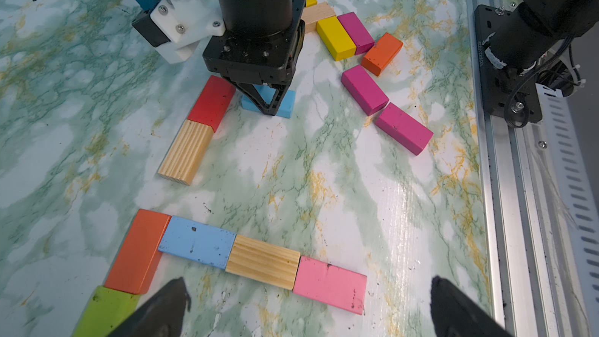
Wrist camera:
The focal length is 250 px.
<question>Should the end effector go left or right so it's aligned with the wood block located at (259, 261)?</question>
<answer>I'm going with left.</answer>
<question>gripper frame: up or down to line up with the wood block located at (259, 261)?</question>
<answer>Go down.</answer>
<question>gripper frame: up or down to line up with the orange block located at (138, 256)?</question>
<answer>You'd move down.</answer>
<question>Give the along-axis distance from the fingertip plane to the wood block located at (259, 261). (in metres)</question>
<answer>Close to 0.093 m.</answer>
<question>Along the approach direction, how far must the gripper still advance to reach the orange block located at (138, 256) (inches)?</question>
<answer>Something like 3.5 in.</answer>
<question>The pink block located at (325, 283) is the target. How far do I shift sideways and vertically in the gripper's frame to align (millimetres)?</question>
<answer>Shift 19 mm right and 105 mm down.</answer>
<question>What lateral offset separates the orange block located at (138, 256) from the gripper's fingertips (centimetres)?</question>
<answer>13.7 cm left, more or less.</answer>
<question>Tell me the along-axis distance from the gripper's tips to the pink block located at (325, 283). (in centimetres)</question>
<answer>I'd say 8.2 cm.</answer>
